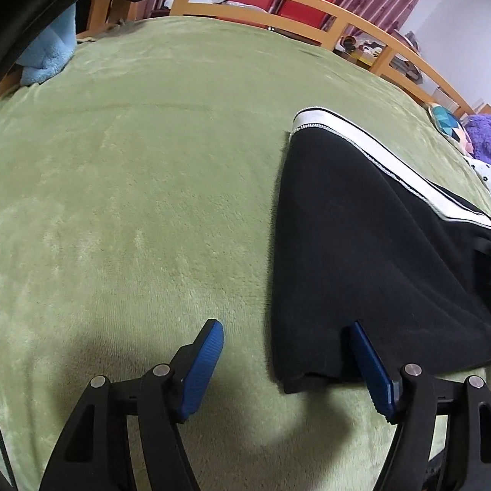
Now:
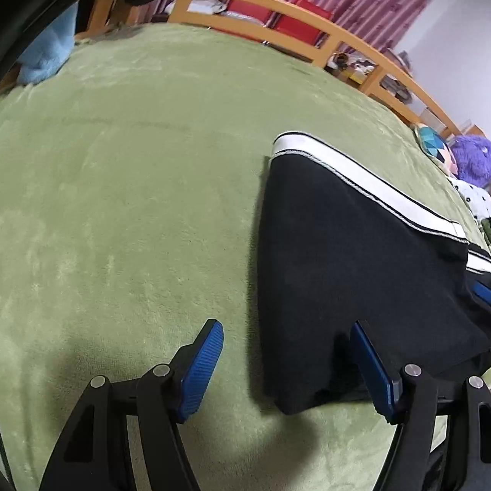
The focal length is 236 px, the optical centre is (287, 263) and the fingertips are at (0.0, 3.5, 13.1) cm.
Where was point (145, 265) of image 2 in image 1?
[178, 239]
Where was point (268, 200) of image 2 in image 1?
[289, 175]
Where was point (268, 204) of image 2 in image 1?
[289, 178]
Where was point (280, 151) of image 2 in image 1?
[303, 125]
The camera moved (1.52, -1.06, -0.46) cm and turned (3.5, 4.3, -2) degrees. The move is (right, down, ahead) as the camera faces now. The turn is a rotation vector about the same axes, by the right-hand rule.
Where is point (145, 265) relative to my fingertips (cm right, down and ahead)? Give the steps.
Same point in image 1: (178, 239)
Lens distortion: too large to triangulate
Estimated depth ≈ 13.2 cm
Right of the camera ≈ -9.2 cm
Down from the camera ≈ 0.1 cm
From the fingertips = (right, down, depth) - fingertips = (-9.2, 0.1, 13.2) - (0.0, 3.5, 13.1) = (-9.2, -3.4, 0.1) cm
Between the fingers? no
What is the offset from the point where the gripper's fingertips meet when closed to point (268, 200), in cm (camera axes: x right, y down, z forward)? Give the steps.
Same point in image 1: (289, 175)
Lens distortion: small
Without the rotation = (289, 175) rotated by (-3.5, -4.3, 2) degrees = (274, 191)
Parallax in y = 191 - 200 = -9 px, too small to triangulate
Estimated depth ≈ 18.5 cm
Right of the camera ≈ -1.5 cm
Down from the camera ≈ -5.1 cm
From the fingertips = (right, down, depth) - fingertips = (-1.5, -5.1, 18.5) - (0.0, 3.5, 13.1) = (-1.5, -8.6, 5.4) cm
Between the fingers? no
